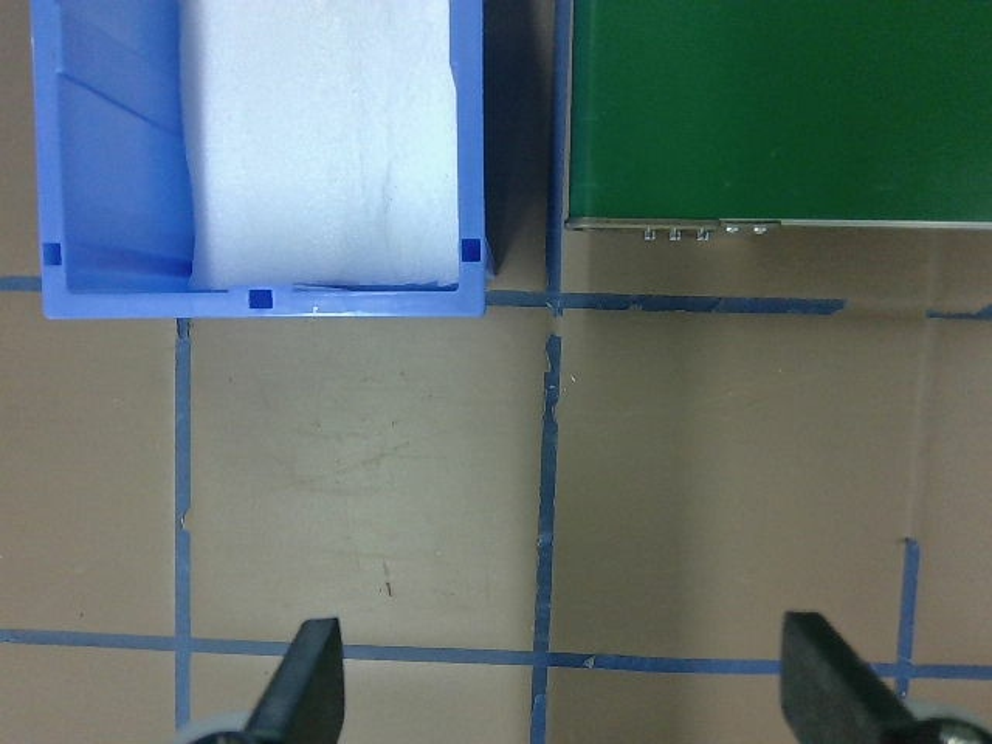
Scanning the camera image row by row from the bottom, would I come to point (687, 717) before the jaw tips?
yes

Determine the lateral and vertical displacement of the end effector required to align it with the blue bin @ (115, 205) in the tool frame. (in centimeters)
left by 20.8 cm, then up by 11.9 cm

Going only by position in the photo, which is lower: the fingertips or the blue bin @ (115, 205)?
the fingertips

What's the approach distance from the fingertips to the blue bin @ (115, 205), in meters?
0.215 m

